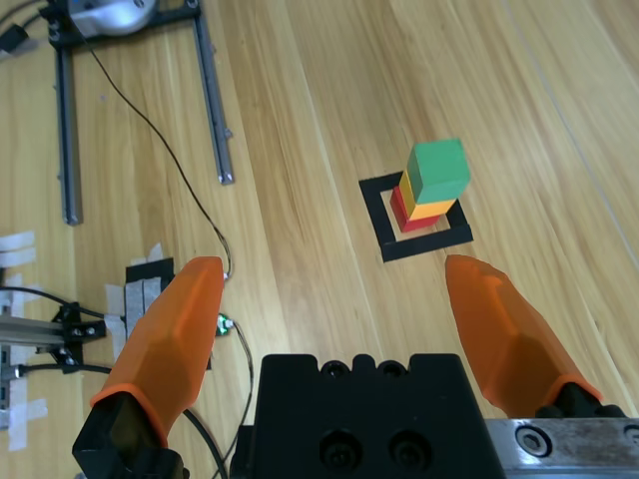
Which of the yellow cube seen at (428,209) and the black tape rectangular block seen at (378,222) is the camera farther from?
The black tape rectangular block.
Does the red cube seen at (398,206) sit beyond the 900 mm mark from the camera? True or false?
False.
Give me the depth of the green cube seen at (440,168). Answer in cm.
32.9 cm.
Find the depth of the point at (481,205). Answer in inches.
17.3 in.
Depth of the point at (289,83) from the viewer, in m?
0.503 m.
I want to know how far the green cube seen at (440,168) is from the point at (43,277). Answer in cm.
44.8 cm.
